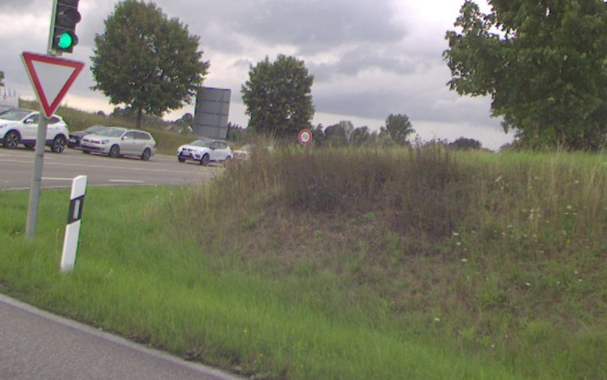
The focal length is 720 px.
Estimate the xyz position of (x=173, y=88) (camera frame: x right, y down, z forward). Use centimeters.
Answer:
(-987, -746, 5547)

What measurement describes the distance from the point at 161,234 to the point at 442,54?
28.1 ft

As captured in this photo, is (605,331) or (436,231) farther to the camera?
(436,231)

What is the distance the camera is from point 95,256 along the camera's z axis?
8.70 meters

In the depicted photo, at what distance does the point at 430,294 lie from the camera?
788 centimetres

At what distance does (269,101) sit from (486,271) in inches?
2555

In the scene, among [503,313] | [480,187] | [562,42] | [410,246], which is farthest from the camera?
[562,42]

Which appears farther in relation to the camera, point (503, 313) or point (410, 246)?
point (410, 246)

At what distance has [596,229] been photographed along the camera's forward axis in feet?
26.9

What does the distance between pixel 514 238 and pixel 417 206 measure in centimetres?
142

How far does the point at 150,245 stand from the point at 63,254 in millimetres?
2193

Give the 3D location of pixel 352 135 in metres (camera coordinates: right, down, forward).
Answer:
(0.81, -0.86, 11.82)

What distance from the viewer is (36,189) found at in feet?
47.5

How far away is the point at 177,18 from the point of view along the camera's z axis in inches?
2223

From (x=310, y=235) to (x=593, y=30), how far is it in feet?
26.5

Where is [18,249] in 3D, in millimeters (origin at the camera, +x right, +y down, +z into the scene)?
(-2960, 590, 7671)

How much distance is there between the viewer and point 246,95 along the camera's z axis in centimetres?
7423

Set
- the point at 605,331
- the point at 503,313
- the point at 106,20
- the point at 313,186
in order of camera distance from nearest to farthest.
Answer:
the point at 605,331
the point at 503,313
the point at 313,186
the point at 106,20

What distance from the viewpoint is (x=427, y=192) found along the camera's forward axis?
360 inches

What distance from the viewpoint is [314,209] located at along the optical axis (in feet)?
33.7

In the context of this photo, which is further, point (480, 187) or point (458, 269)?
point (480, 187)

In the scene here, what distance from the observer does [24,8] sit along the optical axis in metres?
8.80

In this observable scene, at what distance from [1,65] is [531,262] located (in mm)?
6503
